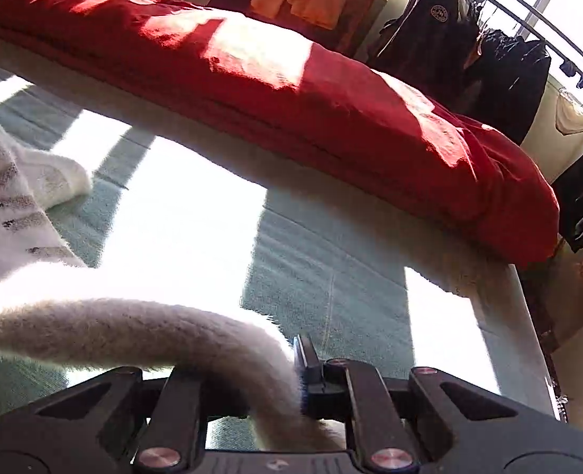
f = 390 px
<question>Give an estimate of the distance between the rail at pixel [560, 30] and the point at [525, 393]. (Unit: mm) No need to be exact.</question>
<answer>1619 millimeters</answer>
<question>What distance separates the point at [479, 67] from the camera? (Unit: mm) No need to be exact.</question>
<answer>1791 millimeters</answer>
<question>If you measured straight from the point at [522, 131] to the point at [48, 7] with a ruler, what would you get? (Unit: mm) No need to be exact.</question>
<answer>1989 millimeters</answer>
<question>Depth to the point at [525, 393], please. (Unit: mm) No need to be exact.</question>
<answer>498 millimeters</answer>
<question>which is nearer, the point at [334, 402] or the rail at pixel [560, 30]</question>
<answer>The point at [334, 402]</answer>
<question>Estimate the camera's range to the point at [522, 131]. (Unit: mm) No need to be exact.</question>
<answer>1696 millimeters</answer>
<question>the point at [550, 117] or the point at [48, 7] nearer to camera</question>
<answer>The point at [48, 7]</answer>
